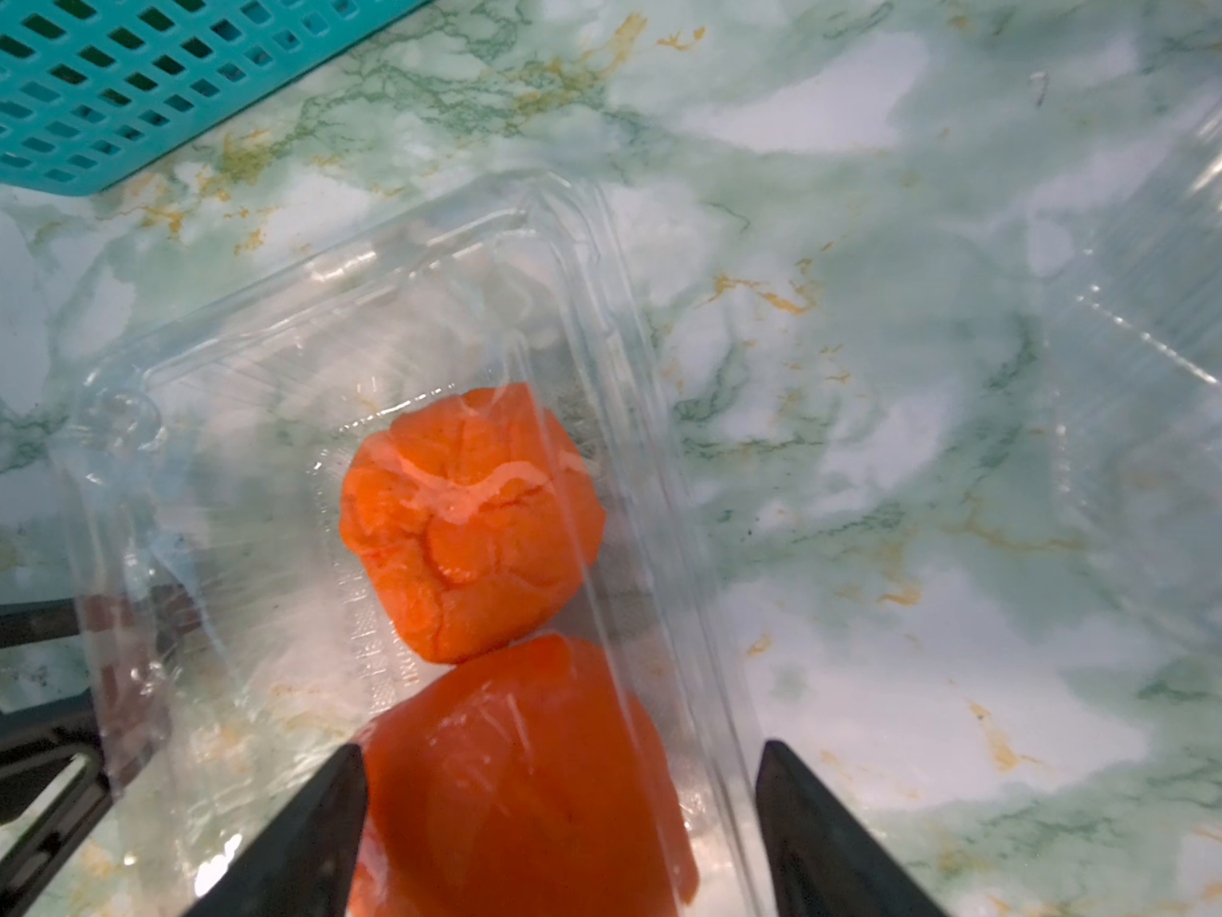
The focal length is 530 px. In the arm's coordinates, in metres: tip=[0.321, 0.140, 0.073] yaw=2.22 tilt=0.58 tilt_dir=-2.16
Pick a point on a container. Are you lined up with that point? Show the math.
Container: at (248, 655)
Going straight down, the gripper lands at: (561, 741)
Error right in the image ≈ -0.120 m
Error up in the image ≈ -0.004 m
Image right, in the arm's axes = (cos(yaw), sin(yaw)) = (cos(2.22), sin(2.22)) = (-0.605, 0.797)
Image up, in the arm's axes = (-sin(yaw), cos(yaw)) = (-0.797, -0.605)
Move = error right * image right + error up * image up = -0.120 * (-0.605, 0.797) + (-0.004) * (-0.797, -0.605) = (0.076, -0.093) m
Target = tip + move = (0.321, 0.140) + (0.076, -0.093) = (0.397, 0.047) m
Distance to move = sqrt(0.076^2 + (-0.093)^2) = 0.120 m
Lined up (within 0.02 m)? 0.120 >= 0.02, so no
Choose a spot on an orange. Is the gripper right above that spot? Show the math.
Orange: at (471, 509)
Going straight down, the gripper lands at: (561, 741)
Error right in the image ≈ -0.023 m
Error up in the image ≈ 0.044 m
Image right, in the arm's axes = (cos(yaw), sin(yaw)) = (cos(2.22), sin(2.22)) = (-0.605, 0.797)
Image up, in the arm's axes = (-sin(yaw), cos(yaw)) = (-0.797, -0.605)
Move = error right * image right + error up * image up = -0.023 * (-0.605, 0.797) + 0.044 * (-0.797, -0.605) = (-0.021, -0.045) m
Target = tip + move = (0.321, 0.140) + (-0.021, -0.045) = (0.300, 0.095) m
Distance to move = sqrt((-0.021)^2 + (-0.045)^2) = 0.050 m
Lined up (within 0.02 m)? 0.050 >= 0.02, so no
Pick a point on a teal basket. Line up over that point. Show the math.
Teal basket: at (41, 94)
Going straight down, the gripper lands at: (561, 741)
Error right in the image ≈ -0.161 m
Error up in the image ≈ 0.157 m
Image right, in the arm's axes = (cos(yaw), sin(yaw)) = (cos(2.22), sin(2.22)) = (-0.605, 0.797)
Image up, in the arm's axes = (-sin(yaw), cos(yaw)) = (-0.797, -0.605)
Move = error right * image right + error up * image up = -0.161 * (-0.605, 0.797) + 0.157 * (-0.797, -0.605) = (-0.028, -0.223) m
Target = tip + move = (0.321, 0.140) + (-0.028, -0.223) = (0.293, -0.083) m
Distance to move = sqrt((-0.028)^2 + (-0.223)^2) = 0.225 m
Lined up before moving (within 0.02 m)? 0.225 >= 0.02, so no
